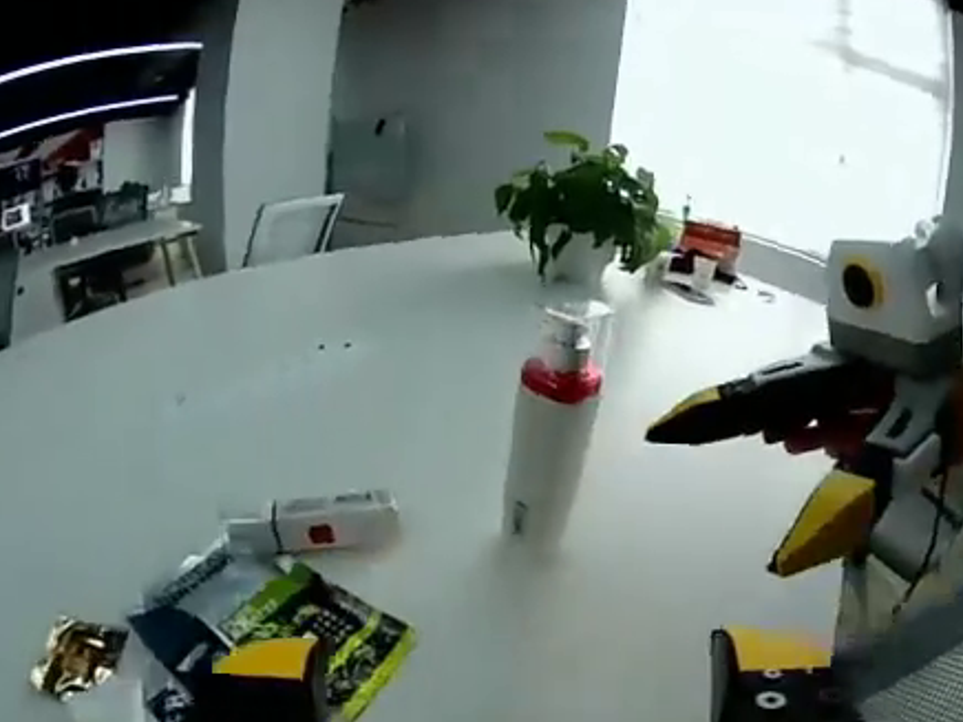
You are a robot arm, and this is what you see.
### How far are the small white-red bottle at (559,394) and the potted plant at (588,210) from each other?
76.2 cm

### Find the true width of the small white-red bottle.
4.5 cm

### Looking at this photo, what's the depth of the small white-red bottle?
24.5 cm

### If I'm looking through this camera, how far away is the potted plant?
87.2 cm

